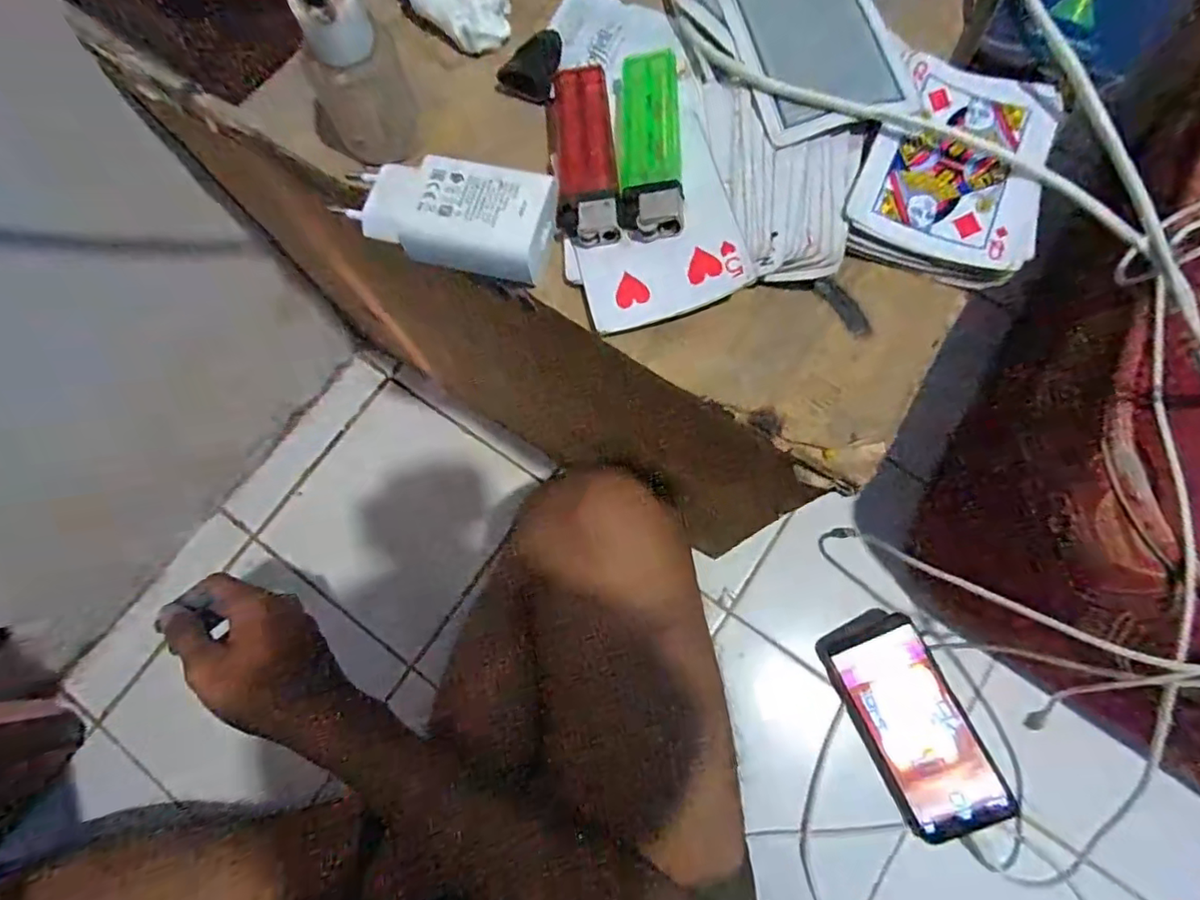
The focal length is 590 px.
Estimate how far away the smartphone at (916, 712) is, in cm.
47.3
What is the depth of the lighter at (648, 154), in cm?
23.1
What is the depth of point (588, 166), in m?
0.230
